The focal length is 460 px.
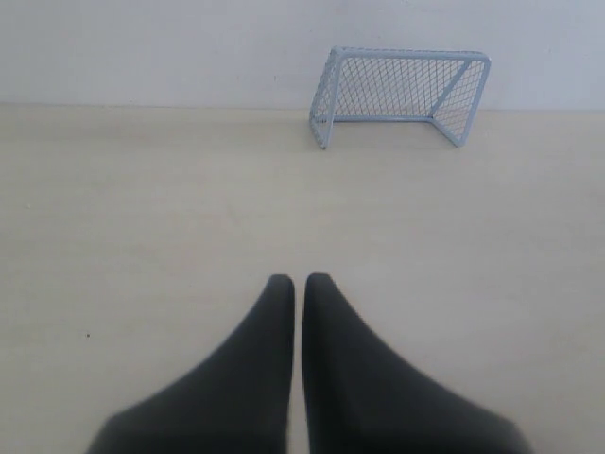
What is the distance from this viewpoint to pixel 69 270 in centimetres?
37.6

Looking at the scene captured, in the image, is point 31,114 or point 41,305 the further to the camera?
point 31,114

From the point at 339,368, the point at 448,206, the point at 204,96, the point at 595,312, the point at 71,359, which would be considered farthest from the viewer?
the point at 204,96

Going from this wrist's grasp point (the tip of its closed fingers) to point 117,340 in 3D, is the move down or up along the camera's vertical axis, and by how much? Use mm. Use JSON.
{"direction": "down", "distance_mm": 61}

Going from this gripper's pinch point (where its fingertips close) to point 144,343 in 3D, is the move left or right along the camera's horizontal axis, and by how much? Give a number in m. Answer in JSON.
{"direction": "left", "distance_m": 0.110}

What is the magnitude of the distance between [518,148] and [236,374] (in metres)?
0.663

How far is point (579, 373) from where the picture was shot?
335mm

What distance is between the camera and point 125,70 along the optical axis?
2.003 feet

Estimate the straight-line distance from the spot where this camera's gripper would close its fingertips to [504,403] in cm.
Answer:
25.1

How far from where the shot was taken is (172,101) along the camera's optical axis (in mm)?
651

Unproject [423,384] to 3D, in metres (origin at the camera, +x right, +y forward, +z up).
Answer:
(0.018, 0.069, -0.026)

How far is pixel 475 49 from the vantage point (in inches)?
26.94

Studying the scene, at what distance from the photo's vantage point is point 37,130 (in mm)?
571

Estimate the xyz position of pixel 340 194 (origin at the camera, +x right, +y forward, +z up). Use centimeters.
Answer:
(4.4, 50.7, 1.3)

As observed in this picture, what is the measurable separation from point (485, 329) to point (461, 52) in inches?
13.73

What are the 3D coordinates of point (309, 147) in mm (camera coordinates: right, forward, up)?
(11, 599, 76)

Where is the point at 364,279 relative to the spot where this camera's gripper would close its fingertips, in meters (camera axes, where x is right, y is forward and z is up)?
(0.053, 0.277, -0.031)

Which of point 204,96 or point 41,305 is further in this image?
point 204,96

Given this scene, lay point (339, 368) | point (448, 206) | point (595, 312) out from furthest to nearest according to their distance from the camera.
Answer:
point (448, 206), point (595, 312), point (339, 368)

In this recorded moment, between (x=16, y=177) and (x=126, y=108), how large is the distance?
20.3cm

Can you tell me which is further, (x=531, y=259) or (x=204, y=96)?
(x=204, y=96)

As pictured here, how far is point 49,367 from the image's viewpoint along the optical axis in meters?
0.302

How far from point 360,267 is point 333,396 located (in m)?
0.349

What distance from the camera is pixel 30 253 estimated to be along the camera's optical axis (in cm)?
38.7

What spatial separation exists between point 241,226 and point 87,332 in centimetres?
16.3

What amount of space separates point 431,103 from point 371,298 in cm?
40.8

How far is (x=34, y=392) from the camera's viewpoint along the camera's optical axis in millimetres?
287
